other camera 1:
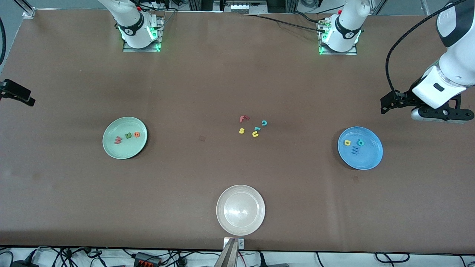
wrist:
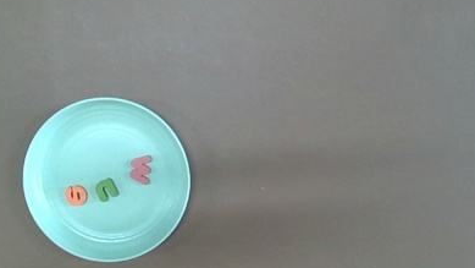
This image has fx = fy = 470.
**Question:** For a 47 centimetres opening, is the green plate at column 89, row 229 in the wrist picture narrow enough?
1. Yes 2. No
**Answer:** 1. Yes

